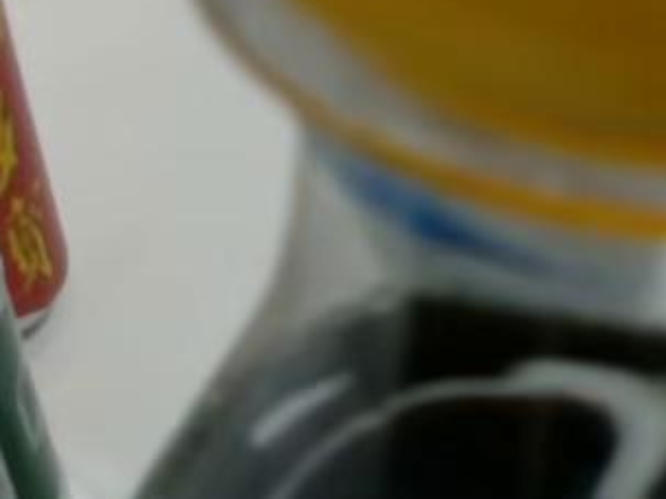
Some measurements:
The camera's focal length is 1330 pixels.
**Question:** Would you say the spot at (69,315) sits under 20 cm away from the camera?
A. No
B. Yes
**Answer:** A

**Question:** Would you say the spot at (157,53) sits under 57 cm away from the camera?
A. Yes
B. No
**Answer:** A

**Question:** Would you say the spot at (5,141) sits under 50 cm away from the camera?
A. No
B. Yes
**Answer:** B

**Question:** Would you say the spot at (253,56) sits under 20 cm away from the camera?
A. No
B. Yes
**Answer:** A

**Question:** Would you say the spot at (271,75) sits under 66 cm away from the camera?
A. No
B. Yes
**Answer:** B

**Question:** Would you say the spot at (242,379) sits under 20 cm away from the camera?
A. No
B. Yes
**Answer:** A

